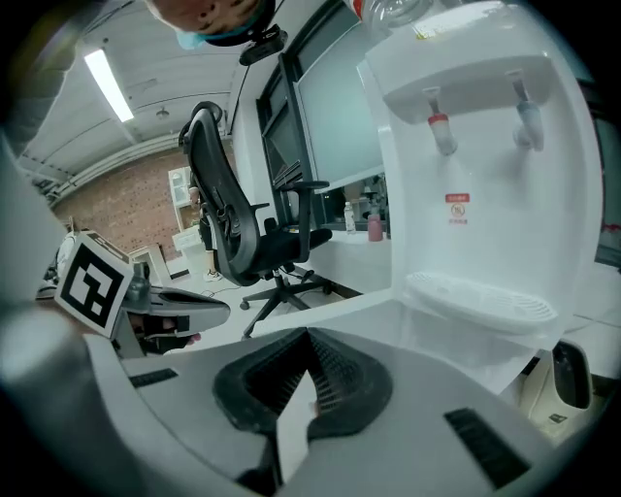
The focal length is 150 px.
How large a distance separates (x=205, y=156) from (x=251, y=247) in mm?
432

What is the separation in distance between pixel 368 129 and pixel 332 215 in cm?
79.9

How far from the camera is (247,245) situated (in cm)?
50.1

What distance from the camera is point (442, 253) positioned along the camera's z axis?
0.18 metres

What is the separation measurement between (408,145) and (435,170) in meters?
0.05

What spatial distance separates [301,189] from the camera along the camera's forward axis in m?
0.55

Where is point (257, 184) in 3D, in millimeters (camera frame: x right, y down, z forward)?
(-751, -986, 1903)

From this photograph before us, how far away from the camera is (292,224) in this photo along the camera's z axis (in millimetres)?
2091

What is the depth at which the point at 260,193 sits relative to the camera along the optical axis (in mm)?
1947

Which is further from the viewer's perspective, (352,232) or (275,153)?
(275,153)

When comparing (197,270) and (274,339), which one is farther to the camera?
(197,270)

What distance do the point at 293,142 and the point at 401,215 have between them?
1.70m

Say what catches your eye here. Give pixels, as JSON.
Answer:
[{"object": "white water dispenser", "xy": [485, 176]}]

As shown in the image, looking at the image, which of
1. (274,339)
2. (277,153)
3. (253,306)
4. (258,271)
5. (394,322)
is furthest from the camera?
(277,153)

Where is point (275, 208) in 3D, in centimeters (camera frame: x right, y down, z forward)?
(-52.5, -68.2, 208.1)

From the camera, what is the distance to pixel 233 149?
2.41 m

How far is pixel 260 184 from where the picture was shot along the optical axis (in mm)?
1919

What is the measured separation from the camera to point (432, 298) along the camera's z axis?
173 mm
